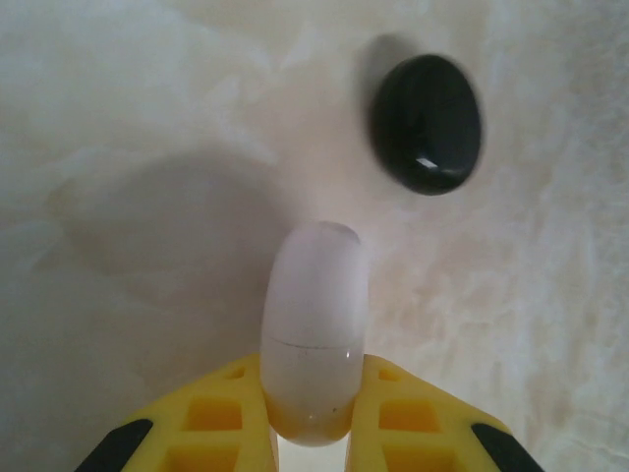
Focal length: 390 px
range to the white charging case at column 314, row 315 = 6.9 cm
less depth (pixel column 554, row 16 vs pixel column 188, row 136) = Pixel column 188, row 136
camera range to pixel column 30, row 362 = 7.7 cm
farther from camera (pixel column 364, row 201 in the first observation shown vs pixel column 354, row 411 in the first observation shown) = Pixel column 364, row 201 in the first observation shown
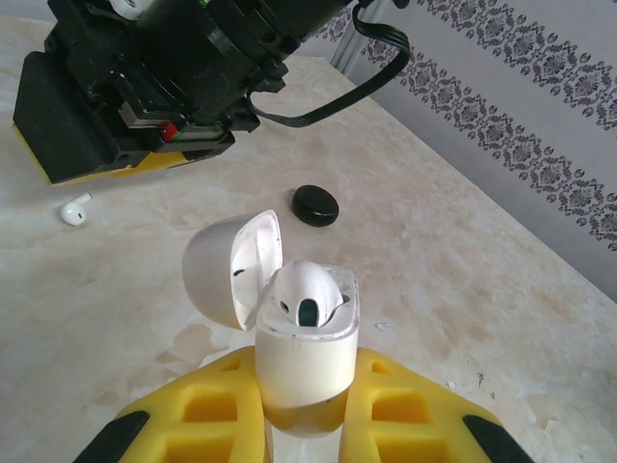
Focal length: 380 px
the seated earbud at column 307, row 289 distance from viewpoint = 7.4 cm
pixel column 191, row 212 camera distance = 31.7 cm
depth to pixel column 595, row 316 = 50.6 cm
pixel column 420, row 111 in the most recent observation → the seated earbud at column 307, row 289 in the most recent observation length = 78.2 cm
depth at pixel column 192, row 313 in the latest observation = 25.3 cm
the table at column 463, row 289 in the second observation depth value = 41.4 cm
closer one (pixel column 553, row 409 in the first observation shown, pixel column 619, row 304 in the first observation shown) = Pixel column 553, row 409 in the first observation shown
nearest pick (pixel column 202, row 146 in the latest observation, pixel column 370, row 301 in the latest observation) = Pixel column 202, row 146 in the latest observation
